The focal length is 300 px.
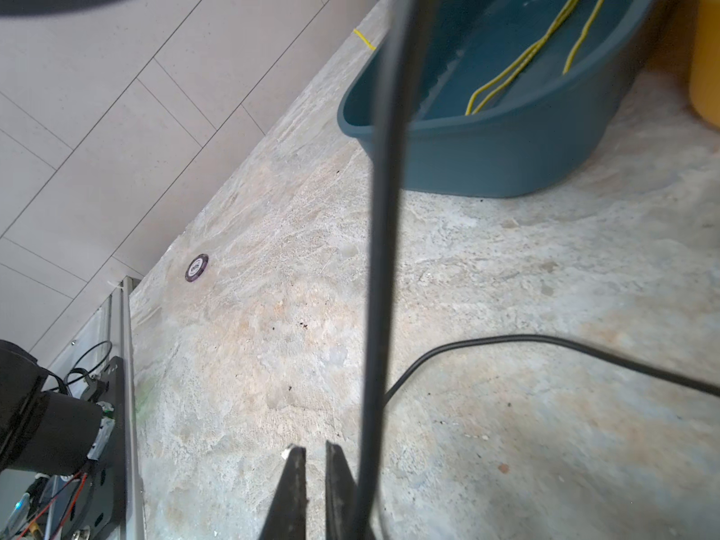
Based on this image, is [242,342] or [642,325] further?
[242,342]

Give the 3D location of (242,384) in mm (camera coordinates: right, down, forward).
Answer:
(-94, 86, 225)

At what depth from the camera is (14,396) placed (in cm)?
20.0

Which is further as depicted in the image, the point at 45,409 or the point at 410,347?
the point at 45,409

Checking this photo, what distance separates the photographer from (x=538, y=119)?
151 mm

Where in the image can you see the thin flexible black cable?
(380,233)

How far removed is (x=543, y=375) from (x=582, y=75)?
0.377ft

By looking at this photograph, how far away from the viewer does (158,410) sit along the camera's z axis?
0.260 metres

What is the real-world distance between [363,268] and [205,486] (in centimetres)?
18.3

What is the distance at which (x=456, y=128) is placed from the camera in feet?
0.521

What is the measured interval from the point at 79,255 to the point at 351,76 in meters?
0.502

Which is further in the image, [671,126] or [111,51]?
[111,51]

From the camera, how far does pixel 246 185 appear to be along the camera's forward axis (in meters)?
0.425

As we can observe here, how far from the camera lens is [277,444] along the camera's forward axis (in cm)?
18.4

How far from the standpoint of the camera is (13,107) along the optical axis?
35.4 cm

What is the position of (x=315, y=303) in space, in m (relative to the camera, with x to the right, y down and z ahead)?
(-0.037, 0.026, 0.235)

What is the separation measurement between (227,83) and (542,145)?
0.510 m

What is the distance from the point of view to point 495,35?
0.295 meters
